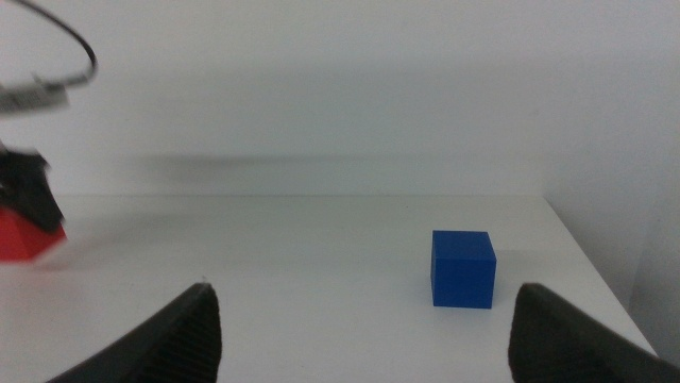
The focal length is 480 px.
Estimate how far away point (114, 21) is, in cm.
60.1
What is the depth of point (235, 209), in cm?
63.7
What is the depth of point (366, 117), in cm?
62.3
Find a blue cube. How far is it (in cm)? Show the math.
Pixel: (463, 269)
Endpoints: (462, 307), (464, 230)
Size in pixels = √((464 - 462)² + (307 - 230)²) = 77 px
Real size ≈ 7.0 cm
Depth = focal length × real size / size in pixels = 480 × 7.0 / 77 = 43.6 cm
